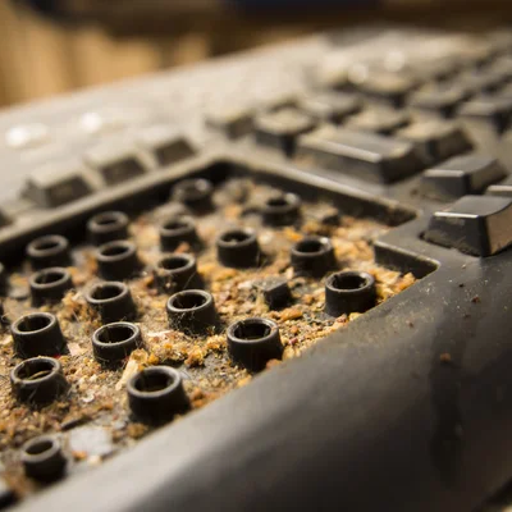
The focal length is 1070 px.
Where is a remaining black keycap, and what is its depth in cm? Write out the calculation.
Pixel: (360, 154)
Endpoints: (298, 144), (423, 165)
Size in the image = √((423 − 298)² + (165 − 144)²) = 127 px
Real size ≈ 3.2 cm
Depth = focal length × real size / size in the image = 1070 × 3.2 / 127 = 27.0 cm
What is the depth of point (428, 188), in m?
0.258
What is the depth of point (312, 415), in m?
0.194
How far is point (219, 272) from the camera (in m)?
0.249
